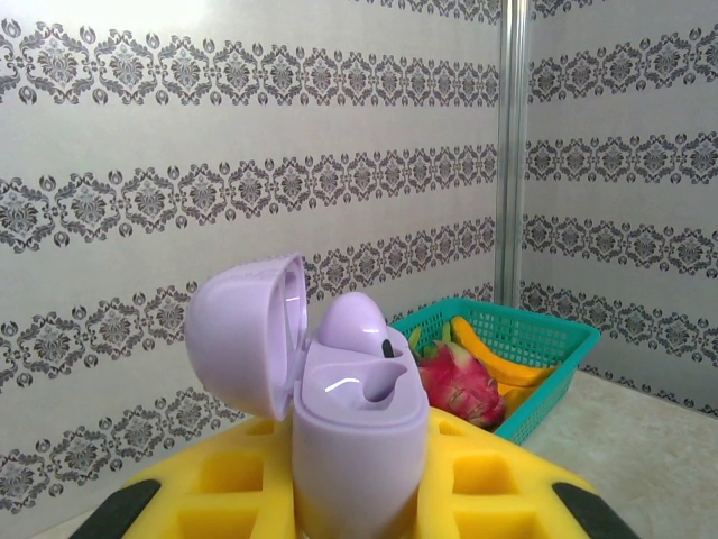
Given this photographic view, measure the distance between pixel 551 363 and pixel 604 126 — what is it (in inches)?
15.19

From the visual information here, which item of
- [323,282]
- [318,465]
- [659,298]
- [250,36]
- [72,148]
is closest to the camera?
[318,465]

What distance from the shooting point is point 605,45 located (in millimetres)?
673

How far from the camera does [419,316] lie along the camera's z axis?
736 millimetres

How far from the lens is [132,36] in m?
0.448

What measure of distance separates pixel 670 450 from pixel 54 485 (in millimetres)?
719

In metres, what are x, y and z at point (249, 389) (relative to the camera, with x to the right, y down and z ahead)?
(-0.015, 0.017, 0.066)

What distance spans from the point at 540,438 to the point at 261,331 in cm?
61.1

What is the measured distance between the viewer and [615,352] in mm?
761

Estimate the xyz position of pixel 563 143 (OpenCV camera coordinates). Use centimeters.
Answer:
(36.7, -22.4, 75.7)

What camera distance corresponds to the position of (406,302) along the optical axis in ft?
2.487

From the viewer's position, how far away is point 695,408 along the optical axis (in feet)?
2.233

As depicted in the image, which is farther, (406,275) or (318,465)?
(406,275)

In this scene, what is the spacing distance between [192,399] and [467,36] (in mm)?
704

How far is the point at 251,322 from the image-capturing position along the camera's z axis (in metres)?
0.064

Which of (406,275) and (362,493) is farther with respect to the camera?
(406,275)

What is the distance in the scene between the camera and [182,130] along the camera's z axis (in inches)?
19.40
